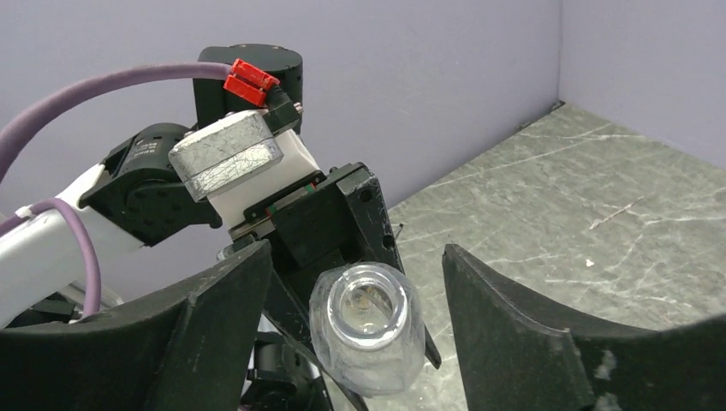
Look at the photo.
<question>How far is the point at column 660, row 154 located from the point at column 588, row 200?
A) 15.6 cm
B) 8.1 cm</question>
<answer>A</answer>
<question>Quick one: depth of the point at column 183, row 266?
A) 69.3 cm
B) 151.1 cm</question>
<answer>A</answer>
<question>I want to know how far the point at column 187, row 96 is from the camera.
A) 54.8 cm
B) 91.6 cm
C) 255.4 cm
D) 152.9 cm</question>
<answer>A</answer>
<question>In this picture, how far from the camera is the point at column 673, row 90?
A) 59.5 cm
B) 84.7 cm</question>
<answer>A</answer>
<question>depth of the point at column 588, row 200
A) 42.9 cm
B) 62.4 cm</question>
<answer>B</answer>
